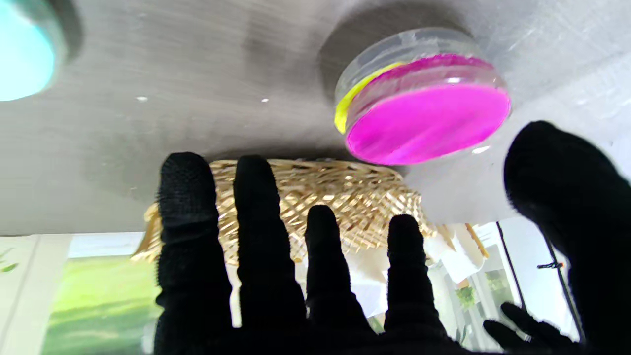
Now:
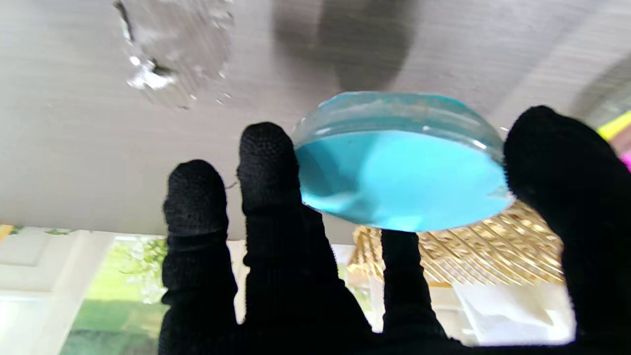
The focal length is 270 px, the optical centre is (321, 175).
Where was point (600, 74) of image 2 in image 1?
[320, 50]
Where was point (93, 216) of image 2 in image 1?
out of view
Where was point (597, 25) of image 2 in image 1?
out of view
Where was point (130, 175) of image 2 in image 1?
out of view
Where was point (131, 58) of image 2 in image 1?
out of view
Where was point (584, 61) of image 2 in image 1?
[296, 32]
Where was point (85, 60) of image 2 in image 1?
out of view
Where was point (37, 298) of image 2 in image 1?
out of view
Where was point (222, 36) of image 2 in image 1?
out of view
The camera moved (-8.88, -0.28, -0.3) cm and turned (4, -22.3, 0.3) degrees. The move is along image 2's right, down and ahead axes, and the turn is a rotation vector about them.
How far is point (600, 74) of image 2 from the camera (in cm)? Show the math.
In image 1: (320, 50)
Lens distortion: too large to triangulate
Depth by eye ~ 13.2 cm
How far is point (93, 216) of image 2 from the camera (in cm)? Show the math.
In image 1: out of view, so can't triangulate
Depth by eye ~ 40.2 cm
